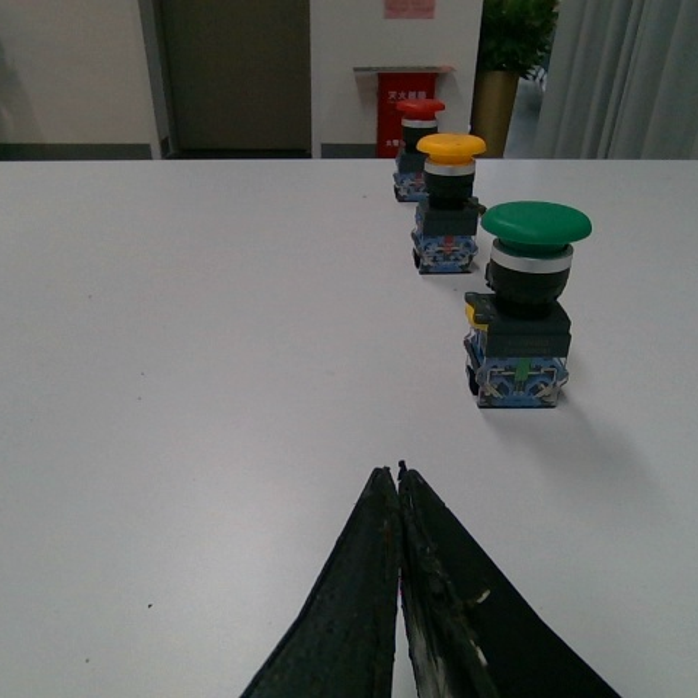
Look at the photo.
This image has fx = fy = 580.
Forward gap along the gripper's axis between gripper tips and the green-capped switch at (x=527, y=306)? [centimeters]
about 12.3cm
Forward gap along the gripper's axis between gripper tips and the yellow button at (x=450, y=205)? [centimeters]
about 25.9cm
Sideways distance, fingertips to the green-capped switch at (x=527, y=306)? [centimeters]
6.4cm to the right
The yellow button at (x=450, y=205) — left of the gripper or not?
no
